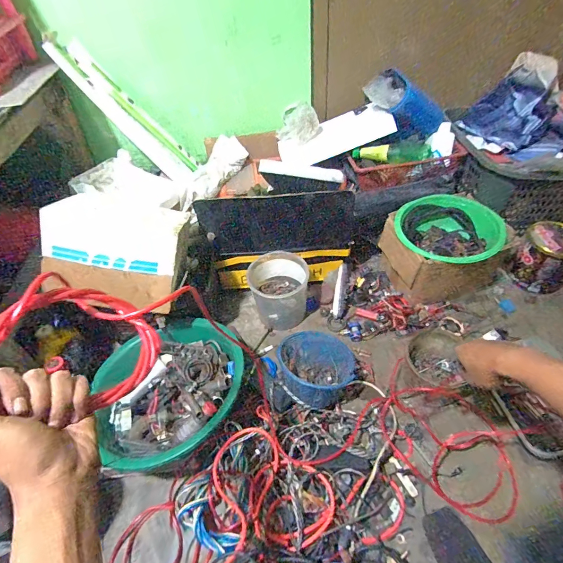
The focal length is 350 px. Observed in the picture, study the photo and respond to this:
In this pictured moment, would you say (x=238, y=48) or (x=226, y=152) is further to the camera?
(x=226, y=152)

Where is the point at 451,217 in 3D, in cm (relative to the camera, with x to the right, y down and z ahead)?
(49.2, -18.5, 101.5)

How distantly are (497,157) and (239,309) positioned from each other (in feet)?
2.827

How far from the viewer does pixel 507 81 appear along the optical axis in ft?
3.354

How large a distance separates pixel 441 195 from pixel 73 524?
1060 mm

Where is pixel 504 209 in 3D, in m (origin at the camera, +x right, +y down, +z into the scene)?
(0.647, -0.209, 1.019)

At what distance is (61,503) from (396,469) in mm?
667

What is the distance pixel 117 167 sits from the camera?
3.377 feet

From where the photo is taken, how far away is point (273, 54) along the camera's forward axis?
94.0 centimetres

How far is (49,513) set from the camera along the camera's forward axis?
0.822ft

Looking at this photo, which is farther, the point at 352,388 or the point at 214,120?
the point at 214,120

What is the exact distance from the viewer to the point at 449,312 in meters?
0.978

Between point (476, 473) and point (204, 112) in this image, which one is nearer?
point (476, 473)

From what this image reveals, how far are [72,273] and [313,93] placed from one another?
0.819m

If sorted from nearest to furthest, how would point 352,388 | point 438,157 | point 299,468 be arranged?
point 299,468, point 352,388, point 438,157

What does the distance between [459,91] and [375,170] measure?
358 millimetres

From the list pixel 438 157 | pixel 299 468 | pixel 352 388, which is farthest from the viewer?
pixel 438 157

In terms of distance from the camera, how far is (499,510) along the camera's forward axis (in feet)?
2.219

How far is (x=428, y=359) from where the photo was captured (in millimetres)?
859

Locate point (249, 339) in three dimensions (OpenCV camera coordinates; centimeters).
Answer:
(-9.4, 17.0, 102.6)

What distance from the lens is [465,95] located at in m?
1.034

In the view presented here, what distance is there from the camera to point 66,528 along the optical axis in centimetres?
25.4

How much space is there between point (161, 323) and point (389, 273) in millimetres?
673
